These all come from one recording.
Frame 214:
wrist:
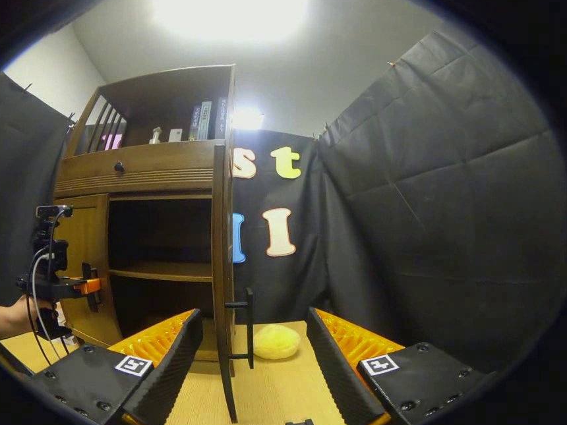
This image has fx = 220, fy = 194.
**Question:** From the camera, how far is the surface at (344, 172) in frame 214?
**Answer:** 111.1 cm

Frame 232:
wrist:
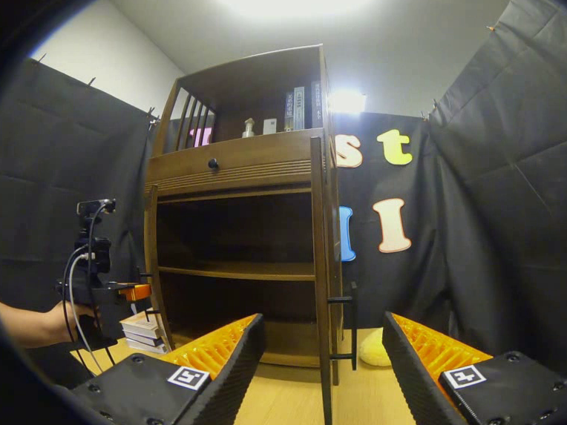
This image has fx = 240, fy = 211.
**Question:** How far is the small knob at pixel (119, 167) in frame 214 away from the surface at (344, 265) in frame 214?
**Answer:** 104.1 cm

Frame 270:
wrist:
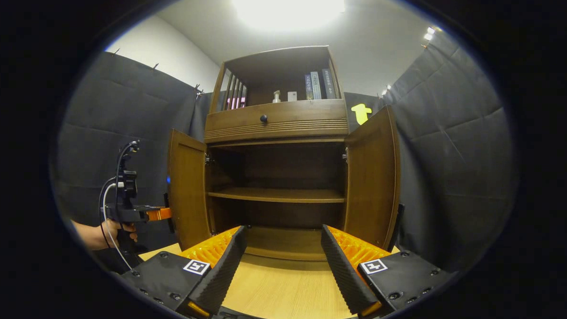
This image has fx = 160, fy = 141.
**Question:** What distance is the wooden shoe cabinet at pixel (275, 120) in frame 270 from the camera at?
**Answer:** 52.0 cm

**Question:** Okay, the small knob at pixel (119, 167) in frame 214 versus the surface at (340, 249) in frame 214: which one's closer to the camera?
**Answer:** the small knob at pixel (119, 167) in frame 214

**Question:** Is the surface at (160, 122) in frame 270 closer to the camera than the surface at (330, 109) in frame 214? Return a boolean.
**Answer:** true

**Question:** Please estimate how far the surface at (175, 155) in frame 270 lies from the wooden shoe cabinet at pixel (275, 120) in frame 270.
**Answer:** 35.7 cm

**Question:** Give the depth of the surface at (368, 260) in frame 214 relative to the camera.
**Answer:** 91.0 cm

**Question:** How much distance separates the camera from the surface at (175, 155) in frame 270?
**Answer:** 37.7 cm

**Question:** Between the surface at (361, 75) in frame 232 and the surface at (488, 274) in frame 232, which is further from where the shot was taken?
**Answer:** the surface at (361, 75) in frame 232

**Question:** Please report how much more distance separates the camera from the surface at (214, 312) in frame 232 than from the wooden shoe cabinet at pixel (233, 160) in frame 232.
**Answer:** 30.7 cm

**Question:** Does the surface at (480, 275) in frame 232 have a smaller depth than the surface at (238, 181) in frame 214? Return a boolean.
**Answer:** true

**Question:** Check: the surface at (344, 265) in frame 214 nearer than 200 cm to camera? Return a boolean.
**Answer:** true

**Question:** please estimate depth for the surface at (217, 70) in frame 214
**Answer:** 57.8 cm

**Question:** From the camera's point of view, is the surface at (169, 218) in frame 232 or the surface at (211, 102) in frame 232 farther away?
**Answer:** the surface at (211, 102) in frame 232

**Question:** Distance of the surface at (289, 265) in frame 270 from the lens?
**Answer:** 51.8 cm

